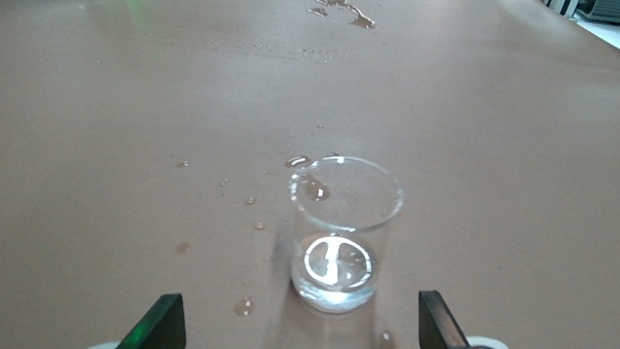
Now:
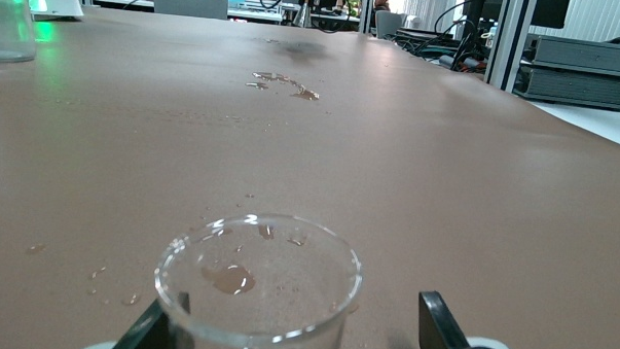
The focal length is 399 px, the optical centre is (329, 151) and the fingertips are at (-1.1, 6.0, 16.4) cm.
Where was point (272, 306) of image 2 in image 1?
[343, 210]
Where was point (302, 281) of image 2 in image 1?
[363, 197]
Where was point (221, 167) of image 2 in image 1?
[295, 100]
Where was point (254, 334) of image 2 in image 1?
[334, 225]
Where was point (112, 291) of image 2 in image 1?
[236, 195]
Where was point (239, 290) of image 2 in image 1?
[319, 198]
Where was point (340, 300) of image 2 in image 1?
[388, 212]
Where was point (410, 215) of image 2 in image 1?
[450, 148]
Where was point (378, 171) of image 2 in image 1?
[426, 106]
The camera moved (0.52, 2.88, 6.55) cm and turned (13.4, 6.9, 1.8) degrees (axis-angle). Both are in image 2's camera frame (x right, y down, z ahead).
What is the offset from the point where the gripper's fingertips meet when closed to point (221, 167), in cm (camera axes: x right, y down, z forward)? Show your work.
Same point in image 1: (295, 100)
Lens distortion: small
Without the rotation = (295, 100) rotated by (-13.4, -6.9, -1.8) degrees = (246, 196)
Disparity in y = 196 - 167 = 29 px
Pixels from centre = 196 - 151 = 45 px
Depth = (focal length * move down - pixels from centre * move ahead) / disparity = (399 * 2.88 - 45 * 6.55) / 29 = (1149.12 - 294.75) / 29 = 854.37 / 29 = 29.5 cm
Right of the camera = (x - centre x) * depth / focal length = (221 - 329) * 29.5 / 399 = -8.0 cm
Down from the camera = (y - centre y) * depth / focal length = (167 - 151) * 29.5 / 399 = 1.2 cm
From the fingertips = (right, down, depth) - fingertips = (-8.0, 1.2, 29.5) - (-1.1, 6.0, 16.4) = (-6.9, -4.8, 13.1) cm
Between the fingers? no
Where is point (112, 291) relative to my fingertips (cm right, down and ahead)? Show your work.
Same point in image 1: (236, 195)
Lens distortion: small
Without the rotation = (236, 195) rotated by (-13.4, -6.9, -1.8) degrees = (179, 302)
Disparity in x = 179 - 112 = 67 px
Pixels from centre = 179 - 329 = -150 px
Depth = (focal length * move right - pixels from centre * move ahead) / disparity = (399 * 0.52 - (-150) * 6.55) / 67 = (207.48 - (-982.5)) / 67 = 1189.98 / 67 = 17.8 cm
Right of the camera = (x - centre x) * depth / focal length = (112 - 329) * 17.8 / 399 = -9.7 cm
Down from the camera = (y - centre y) * depth / focal length = (291 - 151) * 17.8 / 399 = 6.2 cm
From the fingertips = (right, down, depth) - fingertips = (-9.7, 6.2, 17.8) - (-1.1, 6.0, 16.4) = (-8.6, 0.2, 1.4) cm
Between the fingers? no
